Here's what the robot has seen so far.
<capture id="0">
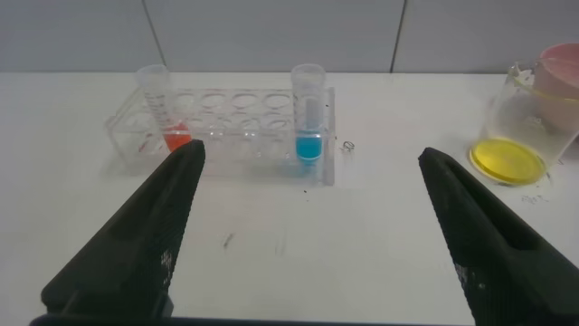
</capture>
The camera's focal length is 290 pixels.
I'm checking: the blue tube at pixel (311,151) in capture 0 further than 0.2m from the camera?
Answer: yes
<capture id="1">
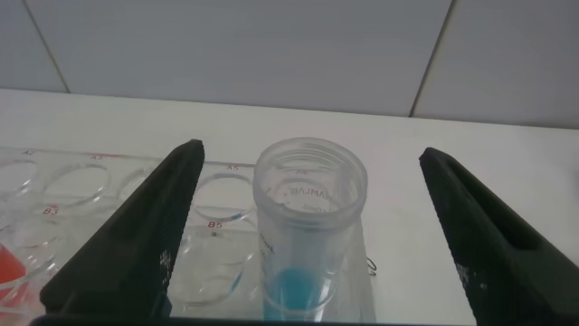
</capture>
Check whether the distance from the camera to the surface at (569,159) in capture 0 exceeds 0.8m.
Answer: no
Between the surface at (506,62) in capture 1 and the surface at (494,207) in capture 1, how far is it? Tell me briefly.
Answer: Somewhere around 0.281m.
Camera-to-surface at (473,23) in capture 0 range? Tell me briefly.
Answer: I'd say 0.429m.
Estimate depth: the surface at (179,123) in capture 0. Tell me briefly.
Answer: 0.304m, roughly.
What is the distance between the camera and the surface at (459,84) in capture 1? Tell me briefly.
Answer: Its depth is about 0.307m.
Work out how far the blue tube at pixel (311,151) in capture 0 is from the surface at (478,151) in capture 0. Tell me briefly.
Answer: They're about 0.196m apart.
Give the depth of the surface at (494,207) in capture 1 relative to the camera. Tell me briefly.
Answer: Estimated at 0.086m.
